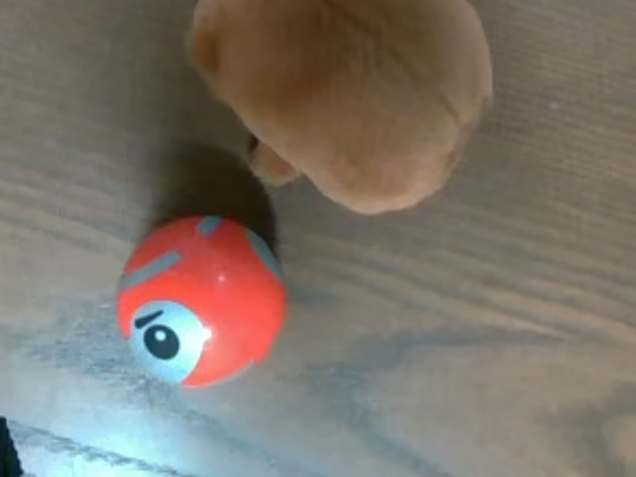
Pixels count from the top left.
- Which would use up less space in a suitcase: the orange ball near (199, 297) or the eye near (170, 334)?
a: the orange ball
b: the eye
- b
- Sweeping across the picture rightward, which of the eye near (170, 334) or the brown plush toy near (336, 40) gets touched first?
a: the eye
b: the brown plush toy
- a
- Which side edge of the image does the brown plush toy near (336, 40) fail to be nearer to than the orange ball near (199, 297), left or right?
a: right
b: left
- b
- If both sat the same distance from one lamp, which of the eye near (170, 334) or the orange ball near (199, 297) would cast the smaller shadow?
a: the eye
b: the orange ball
- a
